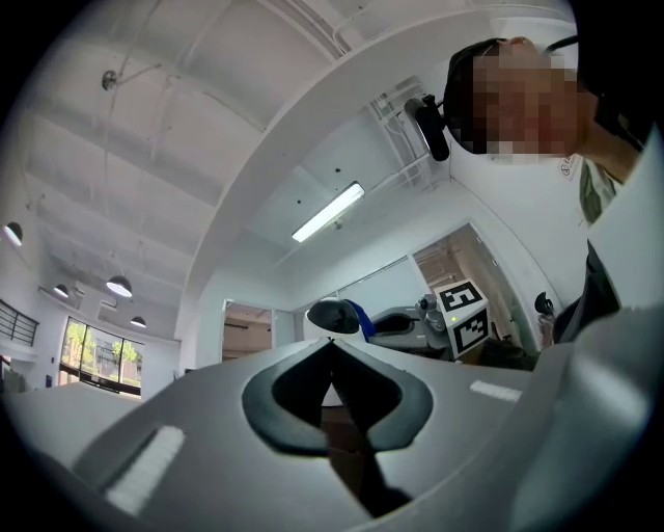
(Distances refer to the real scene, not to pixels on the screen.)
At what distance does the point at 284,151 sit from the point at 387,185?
237.6 cm

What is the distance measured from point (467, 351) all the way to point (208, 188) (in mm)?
2961

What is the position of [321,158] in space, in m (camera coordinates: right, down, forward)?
(-0.162, -1.528, 1.990)

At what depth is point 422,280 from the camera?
1.937 m

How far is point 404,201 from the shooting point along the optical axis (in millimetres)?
2469

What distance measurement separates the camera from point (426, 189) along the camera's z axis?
224.7 centimetres

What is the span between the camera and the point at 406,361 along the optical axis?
72 millimetres

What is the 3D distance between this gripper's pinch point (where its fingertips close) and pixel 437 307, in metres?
0.176

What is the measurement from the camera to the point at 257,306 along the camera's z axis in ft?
8.761

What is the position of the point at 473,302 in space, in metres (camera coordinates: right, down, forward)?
(0.179, 0.048, 0.156)

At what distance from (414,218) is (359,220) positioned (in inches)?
41.12

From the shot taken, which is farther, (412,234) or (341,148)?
(412,234)

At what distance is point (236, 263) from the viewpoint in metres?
2.748

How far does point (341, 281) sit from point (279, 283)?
145.0 centimetres

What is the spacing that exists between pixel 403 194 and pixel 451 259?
1.391 metres

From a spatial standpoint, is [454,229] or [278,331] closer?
[454,229]

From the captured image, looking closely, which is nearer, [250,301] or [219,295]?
[219,295]

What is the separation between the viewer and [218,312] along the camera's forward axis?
2.104 m

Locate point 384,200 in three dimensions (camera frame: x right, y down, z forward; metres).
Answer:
(0.979, -1.226, 2.749)

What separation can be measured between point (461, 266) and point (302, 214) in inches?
107.14

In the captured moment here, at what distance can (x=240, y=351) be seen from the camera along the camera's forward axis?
423.2cm

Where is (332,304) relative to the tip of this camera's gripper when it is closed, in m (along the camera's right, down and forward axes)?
(-0.008, -0.008, 0.063)

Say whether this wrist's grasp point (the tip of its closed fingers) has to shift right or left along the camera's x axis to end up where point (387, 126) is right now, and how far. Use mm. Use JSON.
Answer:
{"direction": "right", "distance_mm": 677}

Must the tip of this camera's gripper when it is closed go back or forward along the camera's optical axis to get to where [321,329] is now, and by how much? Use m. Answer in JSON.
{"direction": "forward", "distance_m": 0.049}

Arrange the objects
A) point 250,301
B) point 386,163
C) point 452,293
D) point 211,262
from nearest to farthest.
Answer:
point 452,293
point 211,262
point 386,163
point 250,301

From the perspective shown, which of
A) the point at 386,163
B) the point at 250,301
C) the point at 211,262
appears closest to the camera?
the point at 211,262

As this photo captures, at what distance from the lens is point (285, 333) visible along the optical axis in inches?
107.80
